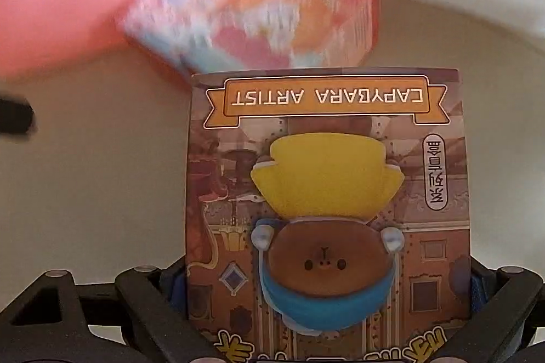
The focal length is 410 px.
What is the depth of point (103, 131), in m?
0.341
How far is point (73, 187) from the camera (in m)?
0.328
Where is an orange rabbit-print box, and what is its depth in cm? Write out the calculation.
Position in the image: (328, 214)
Edge pixels: (186, 218), (469, 219)
Apparent size = √((469 − 186)² + (219 − 218)²) = 283 px
Physical size ≈ 7.3 cm
Distance = focal length × physical size / apparent size = 410 × 7.3 / 283 = 10.6 cm
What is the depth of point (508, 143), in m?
0.305
